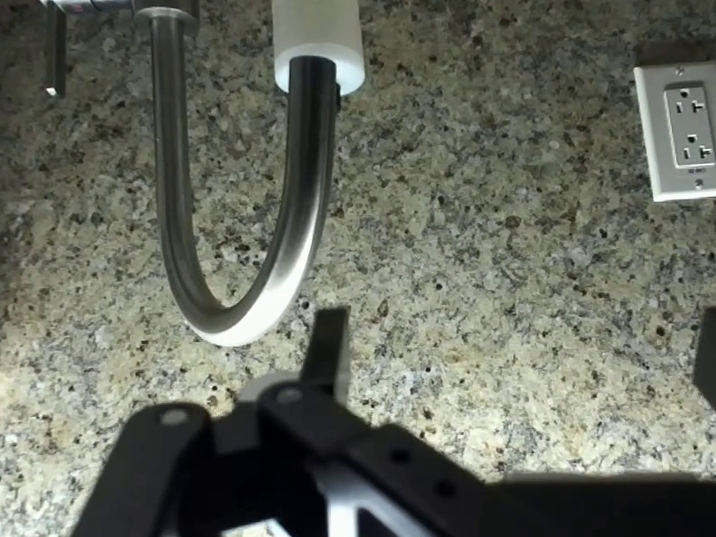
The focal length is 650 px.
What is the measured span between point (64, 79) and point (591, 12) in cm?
42.5

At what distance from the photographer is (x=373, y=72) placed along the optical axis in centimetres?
53.8

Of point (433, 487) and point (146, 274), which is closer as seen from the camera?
point (433, 487)

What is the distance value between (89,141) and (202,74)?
107 mm

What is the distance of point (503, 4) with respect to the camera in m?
0.540

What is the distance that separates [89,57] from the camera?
556 mm

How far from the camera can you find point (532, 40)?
533 millimetres

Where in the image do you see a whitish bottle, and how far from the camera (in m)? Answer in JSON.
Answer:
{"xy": [315, 3], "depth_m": 0.436}

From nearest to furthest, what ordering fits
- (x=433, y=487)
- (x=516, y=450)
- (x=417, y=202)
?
(x=433, y=487) → (x=516, y=450) → (x=417, y=202)

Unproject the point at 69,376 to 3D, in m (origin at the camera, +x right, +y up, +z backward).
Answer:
(-0.221, -0.083, -0.516)

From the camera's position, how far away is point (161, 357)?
1.684 ft

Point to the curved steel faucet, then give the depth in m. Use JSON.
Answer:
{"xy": [172, 170], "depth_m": 0.475}

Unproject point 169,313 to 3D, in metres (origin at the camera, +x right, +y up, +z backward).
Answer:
(-0.146, -0.035, -0.519)

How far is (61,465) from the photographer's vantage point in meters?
0.505

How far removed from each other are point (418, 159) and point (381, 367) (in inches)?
6.69

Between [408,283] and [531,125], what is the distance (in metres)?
0.166

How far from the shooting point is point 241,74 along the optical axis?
0.545 meters

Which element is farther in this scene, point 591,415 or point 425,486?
point 591,415

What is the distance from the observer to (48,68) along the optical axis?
49.7 cm
